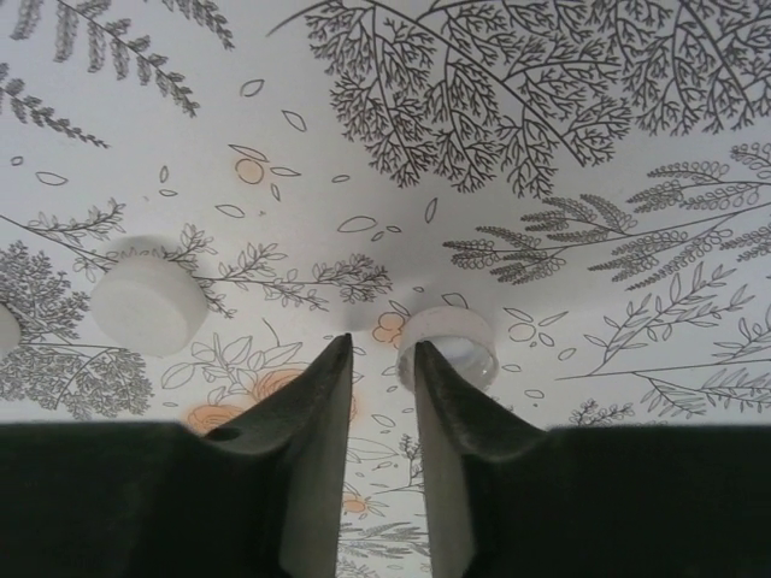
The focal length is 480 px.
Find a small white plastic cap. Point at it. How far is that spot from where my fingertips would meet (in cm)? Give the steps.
Where the fingertips would meet: pixel (382, 348), depth: about 14.9 cm
Small white plastic cap: pixel (148, 304), depth: about 14.2 cm
Forward = object depth - fingertip depth = 14.2 - 14.9 = -0.7 cm
Right of the fingertips: about -7.0 cm
Down from the fingertips: about -1.4 cm
Distance = sqrt(forward^2 + right^2 + down^2) = sqrt((-0.7)^2 + (-7.0)^2 + (-1.4)^2) = 7.2 cm
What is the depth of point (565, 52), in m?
0.103
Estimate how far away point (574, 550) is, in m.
0.032
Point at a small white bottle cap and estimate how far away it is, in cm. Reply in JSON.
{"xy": [9, 325], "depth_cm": 16.5}
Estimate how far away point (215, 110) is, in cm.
11.7
